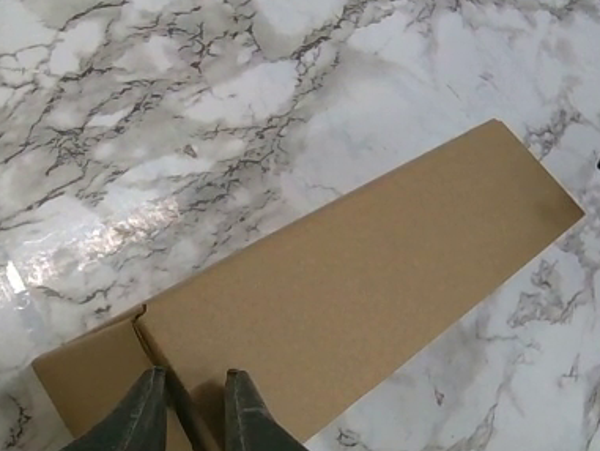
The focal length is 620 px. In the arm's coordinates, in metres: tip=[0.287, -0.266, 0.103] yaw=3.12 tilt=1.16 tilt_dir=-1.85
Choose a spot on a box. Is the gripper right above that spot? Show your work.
Box: pixel (320, 309)
Going straight down, the gripper lands at: (195, 386)
Offset right in the image ≈ 0.039 m
Offset up in the image ≈ 0.022 m
Image right, in the arm's axes = (cos(yaw), sin(yaw)) = (cos(3.12), sin(3.12)) = (-1.000, 0.022)
Image up, in the arm's axes = (-sin(yaw), cos(yaw)) = (-0.022, -1.000)
Move = offset right · image right + offset up · image up = 0.039 · (-1.000, 0.022) + 0.022 · (-0.022, -1.000) = (-0.039, -0.021) m
Target = tip + move = (0.287, -0.266) + (-0.039, -0.021) = (0.248, -0.287) m
Distance to move = √((-0.039)² + (-0.021)²) = 0.044 m
Lined up (within 0.02 m)? 0.044 ≥ 0.02, so no
